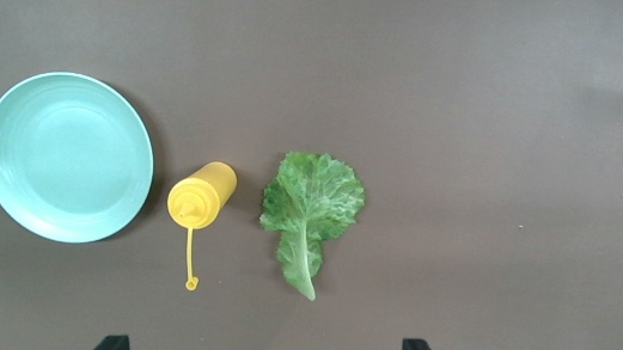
Q1. After a left-right flip of the image, is the green lettuce leaf @ (315, 196) to the left or right of the yellow squeeze bottle @ (197, 196)?
A1. Left

Q2. Is a leftward sweep from the image centre the one that risks meeting the yellow squeeze bottle @ (197, 196)?
A2. Yes

